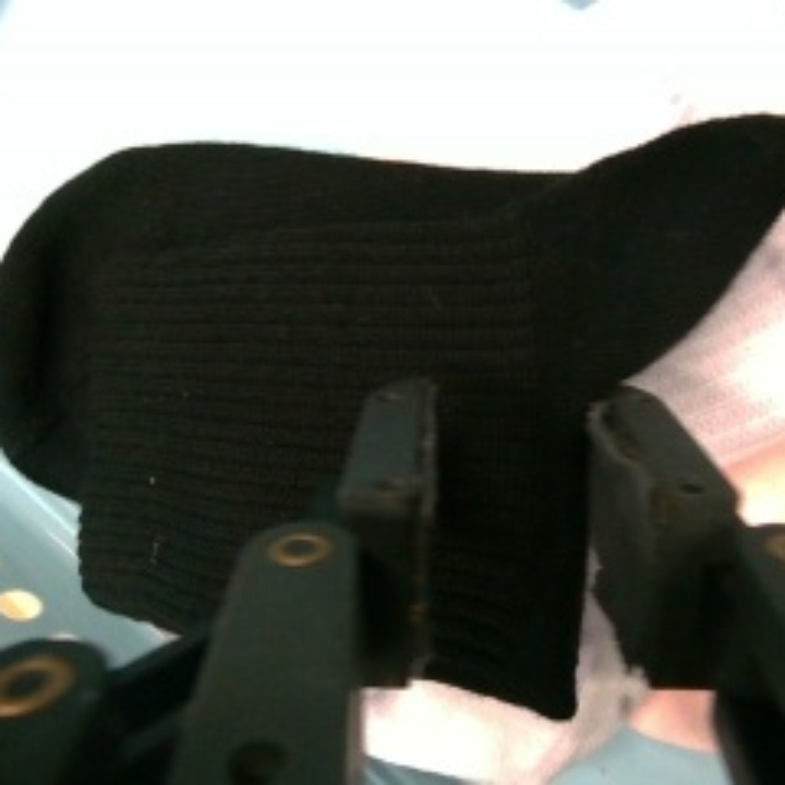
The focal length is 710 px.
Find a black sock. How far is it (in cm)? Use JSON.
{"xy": [518, 302], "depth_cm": 9.2}
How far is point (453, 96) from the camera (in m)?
0.147
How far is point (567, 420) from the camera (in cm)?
9.2
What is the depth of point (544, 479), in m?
0.092
